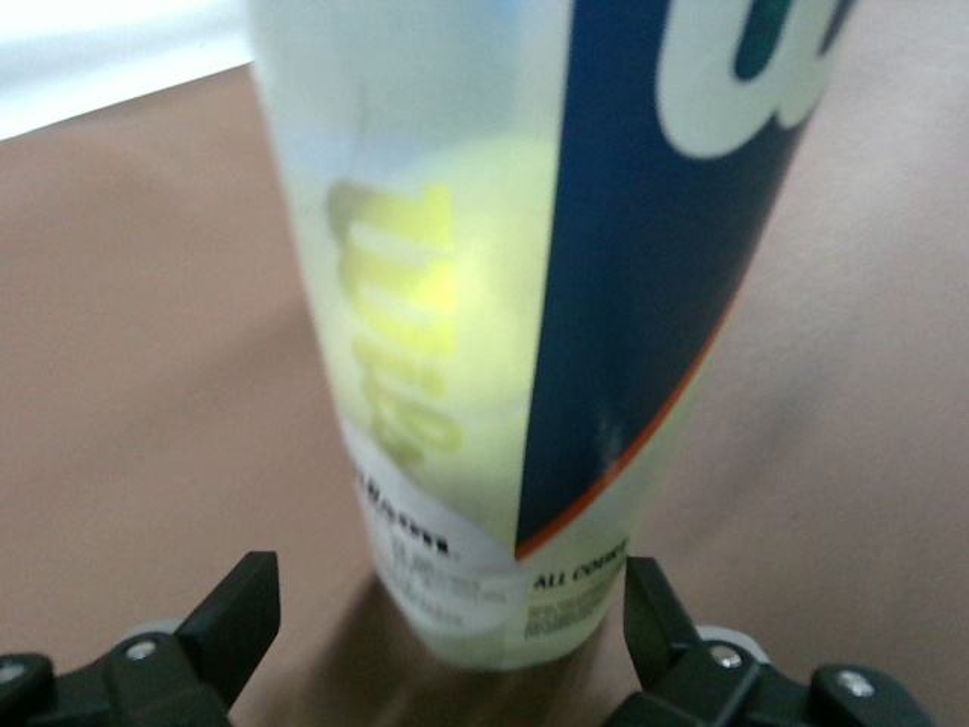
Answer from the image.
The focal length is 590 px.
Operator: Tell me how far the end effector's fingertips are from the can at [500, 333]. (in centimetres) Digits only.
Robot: 10.5
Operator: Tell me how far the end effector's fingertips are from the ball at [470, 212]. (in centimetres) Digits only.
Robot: 12.2
